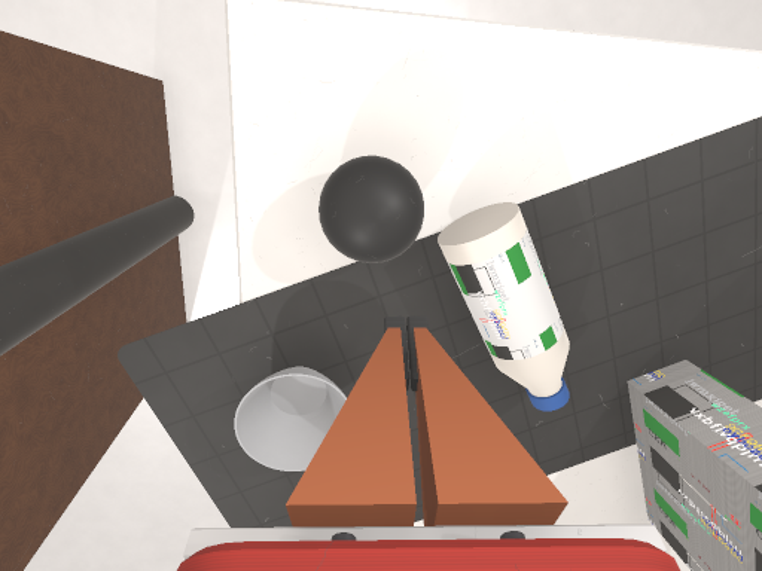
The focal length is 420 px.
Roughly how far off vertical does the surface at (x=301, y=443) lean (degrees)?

25 deg.

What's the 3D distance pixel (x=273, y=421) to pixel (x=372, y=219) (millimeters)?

192 mm.

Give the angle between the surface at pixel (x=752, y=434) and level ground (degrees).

90 deg.

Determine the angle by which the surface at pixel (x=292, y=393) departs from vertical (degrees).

90 deg.

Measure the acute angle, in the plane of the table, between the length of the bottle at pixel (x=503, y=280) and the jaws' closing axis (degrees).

63 deg.

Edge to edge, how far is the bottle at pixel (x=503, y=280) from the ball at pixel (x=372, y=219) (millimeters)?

18 mm.

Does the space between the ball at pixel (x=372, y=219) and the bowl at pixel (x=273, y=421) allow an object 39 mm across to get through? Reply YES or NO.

YES.

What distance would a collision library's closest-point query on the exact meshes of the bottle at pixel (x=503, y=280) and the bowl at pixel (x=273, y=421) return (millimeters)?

108 mm.

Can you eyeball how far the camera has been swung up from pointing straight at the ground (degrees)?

21 deg.

